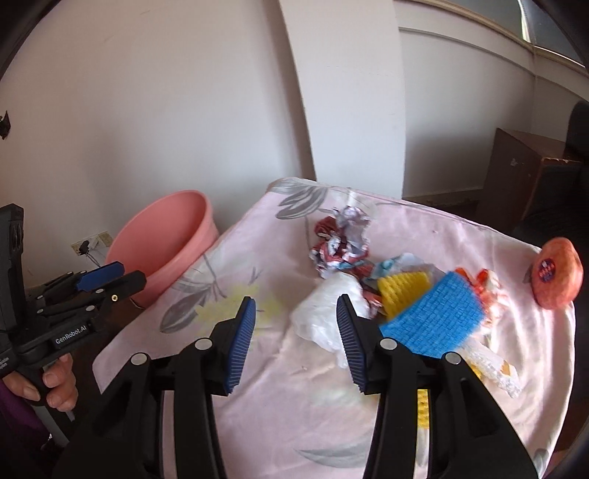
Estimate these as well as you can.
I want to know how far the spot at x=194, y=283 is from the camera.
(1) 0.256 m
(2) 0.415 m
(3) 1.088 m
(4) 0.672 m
1

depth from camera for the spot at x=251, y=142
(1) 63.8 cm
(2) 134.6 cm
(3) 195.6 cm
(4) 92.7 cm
1

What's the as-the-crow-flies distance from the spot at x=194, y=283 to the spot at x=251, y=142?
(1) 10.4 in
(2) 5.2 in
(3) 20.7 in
3

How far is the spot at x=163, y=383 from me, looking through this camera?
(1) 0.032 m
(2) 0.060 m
2

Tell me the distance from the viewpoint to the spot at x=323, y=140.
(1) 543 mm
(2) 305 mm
1

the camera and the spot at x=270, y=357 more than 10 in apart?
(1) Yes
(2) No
2

